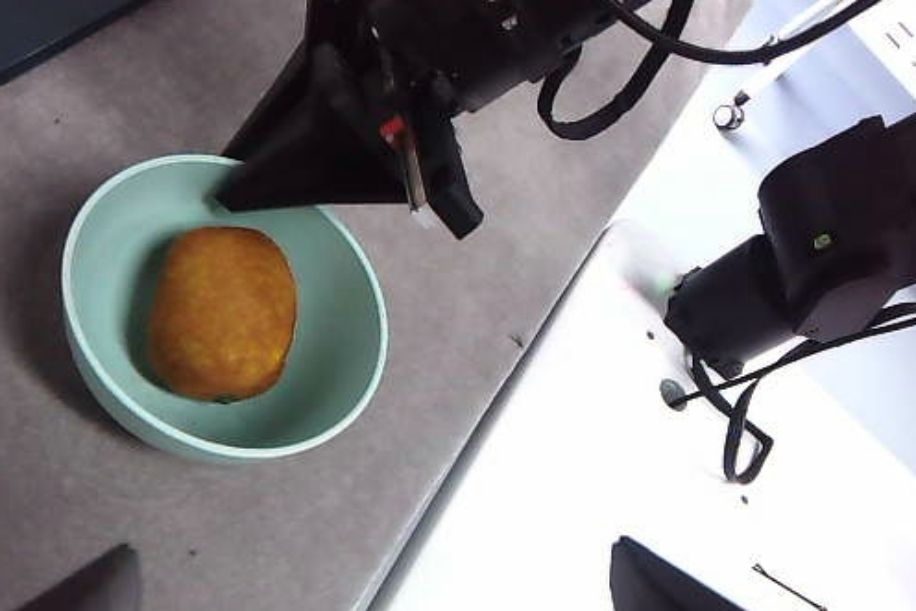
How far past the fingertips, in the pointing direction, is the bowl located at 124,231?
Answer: 0.211 meters forward.
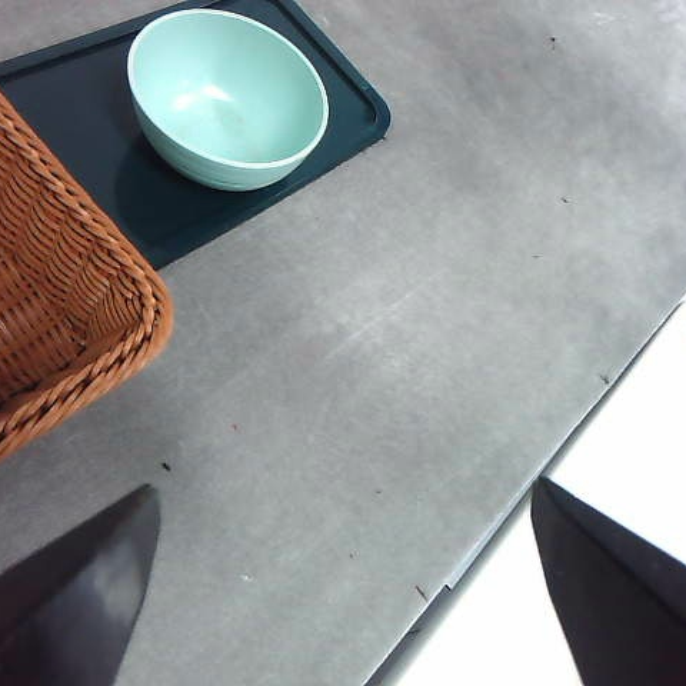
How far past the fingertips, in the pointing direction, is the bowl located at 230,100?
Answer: 0.376 meters forward.
